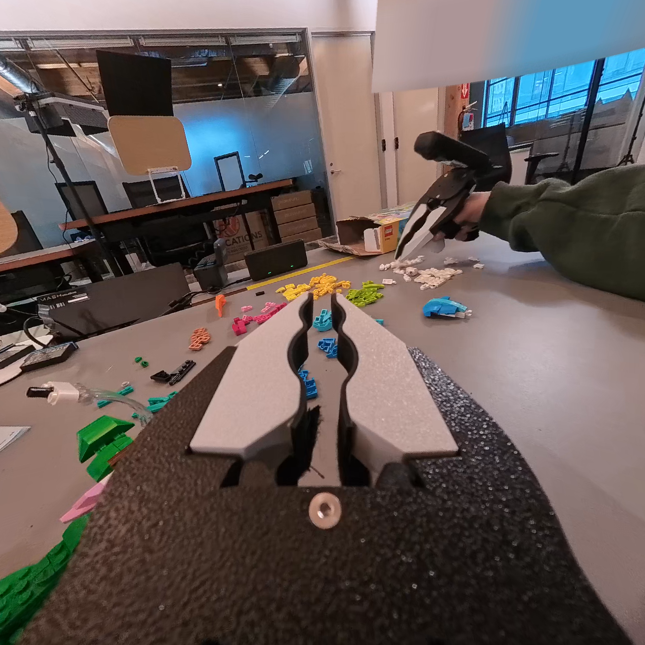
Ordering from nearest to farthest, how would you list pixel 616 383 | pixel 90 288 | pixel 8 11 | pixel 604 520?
1. pixel 604 520
2. pixel 616 383
3. pixel 90 288
4. pixel 8 11

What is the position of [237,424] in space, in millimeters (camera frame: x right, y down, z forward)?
(-22, 26, 69)

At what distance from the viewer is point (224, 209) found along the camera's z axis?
161.2 cm

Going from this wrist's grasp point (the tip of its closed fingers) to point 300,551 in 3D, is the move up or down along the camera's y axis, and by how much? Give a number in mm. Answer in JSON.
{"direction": "down", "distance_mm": 53}

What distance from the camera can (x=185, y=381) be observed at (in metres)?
0.289

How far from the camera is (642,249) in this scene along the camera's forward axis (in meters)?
0.263

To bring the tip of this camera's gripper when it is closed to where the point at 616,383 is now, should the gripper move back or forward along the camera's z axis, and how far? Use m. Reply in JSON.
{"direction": "forward", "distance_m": 0.042}

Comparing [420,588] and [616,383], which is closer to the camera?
[420,588]

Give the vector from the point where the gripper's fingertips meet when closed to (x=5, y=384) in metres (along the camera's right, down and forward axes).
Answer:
(-0.411, 0.096, 0.198)

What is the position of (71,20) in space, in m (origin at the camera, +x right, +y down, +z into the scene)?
(-2.281, -2.741, 2.458)

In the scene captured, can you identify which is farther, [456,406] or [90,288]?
[90,288]

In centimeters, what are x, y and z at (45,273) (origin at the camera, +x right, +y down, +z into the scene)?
(-139.9, -24.7, 136.8)

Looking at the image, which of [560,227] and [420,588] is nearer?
[420,588]

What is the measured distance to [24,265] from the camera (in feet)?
4.190

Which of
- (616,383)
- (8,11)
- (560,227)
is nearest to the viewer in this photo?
(616,383)

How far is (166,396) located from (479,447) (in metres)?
0.286

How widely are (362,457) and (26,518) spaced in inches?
9.93

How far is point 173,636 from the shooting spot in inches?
1.45

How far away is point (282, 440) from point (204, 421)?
21 mm

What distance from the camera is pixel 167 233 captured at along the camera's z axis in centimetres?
221.3

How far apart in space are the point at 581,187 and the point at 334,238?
66.4 cm

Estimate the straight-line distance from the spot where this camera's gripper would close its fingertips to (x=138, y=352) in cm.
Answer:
33.8

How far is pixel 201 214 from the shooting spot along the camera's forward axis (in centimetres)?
158.3

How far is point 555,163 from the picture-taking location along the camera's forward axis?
3.996 metres

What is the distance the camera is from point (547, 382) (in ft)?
0.675

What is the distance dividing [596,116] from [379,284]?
21.616 feet

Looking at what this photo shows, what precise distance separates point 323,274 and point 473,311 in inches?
10.44
